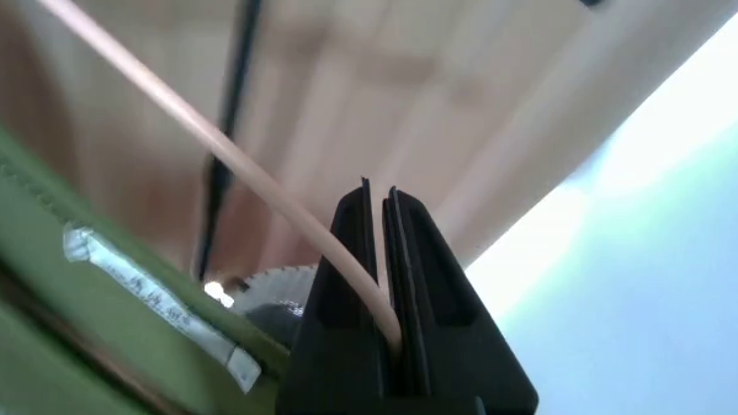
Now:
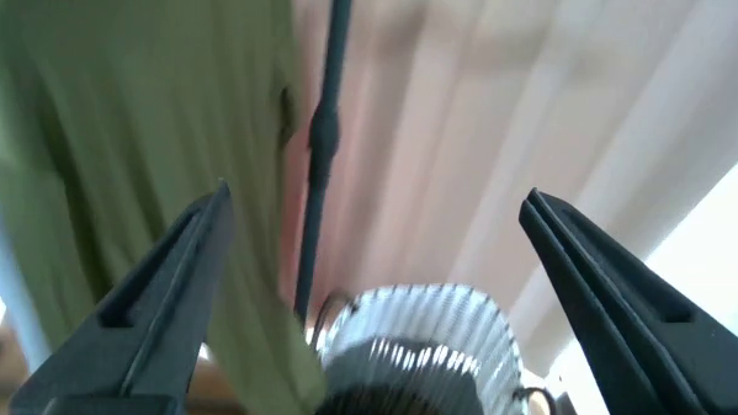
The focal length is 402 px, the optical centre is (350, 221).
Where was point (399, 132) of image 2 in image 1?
[297, 127]
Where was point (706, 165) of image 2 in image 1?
[547, 187]
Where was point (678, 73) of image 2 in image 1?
[537, 113]
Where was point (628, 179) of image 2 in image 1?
[491, 188]
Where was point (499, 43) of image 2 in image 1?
[395, 64]
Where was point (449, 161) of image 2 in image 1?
[343, 156]
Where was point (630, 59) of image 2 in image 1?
[503, 94]
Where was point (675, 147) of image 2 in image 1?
[528, 169]
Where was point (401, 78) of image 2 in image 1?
[301, 82]
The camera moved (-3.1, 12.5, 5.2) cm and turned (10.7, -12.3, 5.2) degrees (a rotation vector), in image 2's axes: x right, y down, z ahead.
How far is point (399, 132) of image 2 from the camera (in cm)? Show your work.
Same point in image 1: (297, 127)
Lens distortion: small
Without the rotation = (297, 127) rotated by (-10.7, 12.3, -5.2) degrees = (379, 205)
Disparity in y = 205 − 132 = 73 px
Pixels from centre = 205 − 221 = -16 px
Depth = (focal length × move down − pixels from centre × move ahead) ÷ disparity = (402 × 12.5 − (-16) × 5.2) ÷ 73 = (5025 − (-83.2)) ÷ 73 = 5108.2 ÷ 73 = 70.0 cm
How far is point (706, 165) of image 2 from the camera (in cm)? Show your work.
Same point in image 1: (547, 187)
Lens distortion: small
Without the rotation = (547, 187) rotated by (-10.7, 12.3, -5.2) degrees = (667, 238)
Disparity in y = 238 − 165 = 73 px
Pixels from centre = 238 − 221 = 17 px
Depth = (focal length × move down − pixels from centre × move ahead) ÷ disparity = (402 × 12.5 − 17 × 5.2) ÷ 73 = (5025 − 88.4) ÷ 73 = 4936.6 ÷ 73 = 67.6 cm
